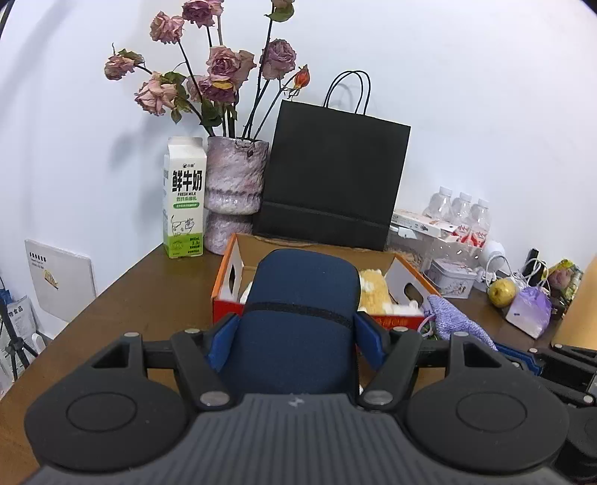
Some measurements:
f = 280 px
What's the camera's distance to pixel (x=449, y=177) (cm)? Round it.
60 cm.

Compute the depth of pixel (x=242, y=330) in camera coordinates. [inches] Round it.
5 in.

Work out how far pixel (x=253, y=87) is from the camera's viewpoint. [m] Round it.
0.55 m.

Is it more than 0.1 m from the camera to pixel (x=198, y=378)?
No.

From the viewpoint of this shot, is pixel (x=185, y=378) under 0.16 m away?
Yes.

